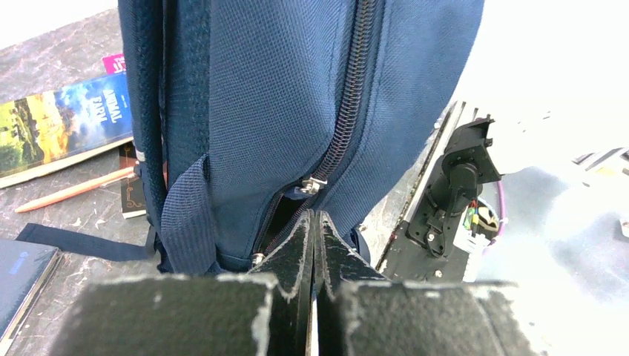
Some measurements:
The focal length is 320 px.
the surface at [31, 168] depth (from camera):
399 millimeters
the surface at [380, 123] distance from lens:
141 millimeters
the surface at [533, 74] depth (from camera):
628 millimeters
distance camera to the surface at [101, 175]:
437 millimeters
the surface at [69, 93] depth (from camera):
472 millimeters
the surface at [595, 310] depth:
480 millimeters
